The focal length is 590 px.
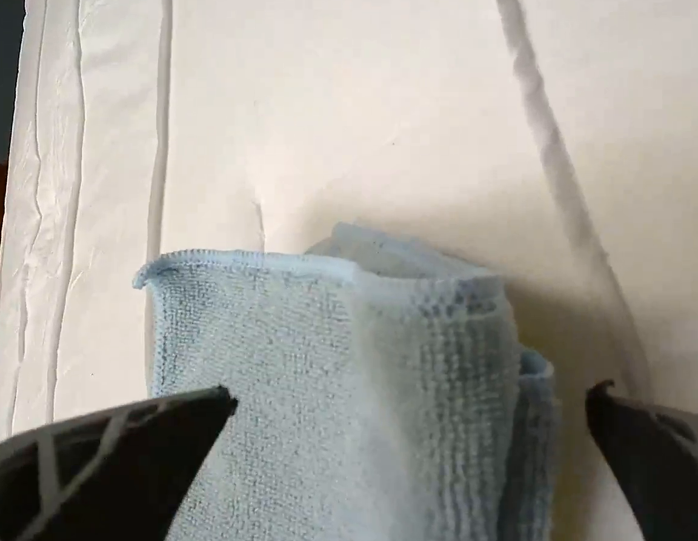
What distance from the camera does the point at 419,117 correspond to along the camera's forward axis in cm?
18.4

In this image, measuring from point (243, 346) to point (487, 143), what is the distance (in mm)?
90

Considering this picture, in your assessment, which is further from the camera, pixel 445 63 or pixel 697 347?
pixel 445 63

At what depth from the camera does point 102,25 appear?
21.60 inches

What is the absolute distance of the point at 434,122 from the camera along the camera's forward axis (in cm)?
17.9

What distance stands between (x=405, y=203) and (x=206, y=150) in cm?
16.7

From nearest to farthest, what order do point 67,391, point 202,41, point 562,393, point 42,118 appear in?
point 562,393
point 202,41
point 67,391
point 42,118

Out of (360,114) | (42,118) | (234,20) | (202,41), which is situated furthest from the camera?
(42,118)

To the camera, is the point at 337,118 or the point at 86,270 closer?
the point at 337,118

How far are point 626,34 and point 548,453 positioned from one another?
0.10 m

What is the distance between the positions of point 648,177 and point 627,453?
0.06m

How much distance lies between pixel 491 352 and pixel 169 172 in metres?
0.30

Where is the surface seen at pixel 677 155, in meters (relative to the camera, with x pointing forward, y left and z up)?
(0.118, -0.070, 0.024)

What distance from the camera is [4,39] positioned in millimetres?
2266

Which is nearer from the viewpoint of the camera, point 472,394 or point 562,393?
point 472,394

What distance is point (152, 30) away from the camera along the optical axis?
0.42 metres

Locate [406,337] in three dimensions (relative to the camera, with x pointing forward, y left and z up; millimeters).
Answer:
(94, -9, -11)

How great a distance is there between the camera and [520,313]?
0.15 metres

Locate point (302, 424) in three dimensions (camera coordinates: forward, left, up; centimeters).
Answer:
(14.9, 1.2, -3.9)

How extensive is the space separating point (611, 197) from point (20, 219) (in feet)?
2.67

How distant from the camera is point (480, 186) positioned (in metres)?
0.16

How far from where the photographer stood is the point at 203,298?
193mm

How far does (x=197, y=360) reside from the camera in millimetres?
194
